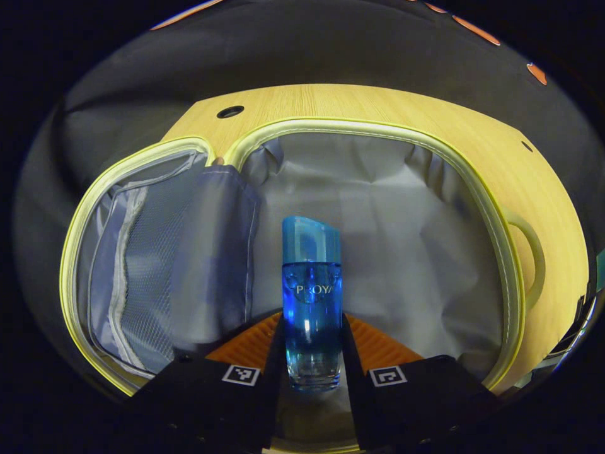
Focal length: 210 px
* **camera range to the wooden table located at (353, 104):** 13 in
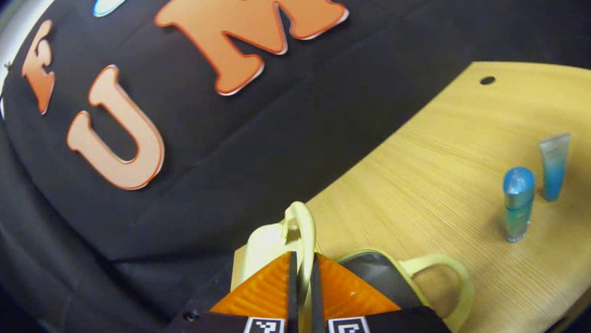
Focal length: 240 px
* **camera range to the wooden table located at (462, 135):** 17 in
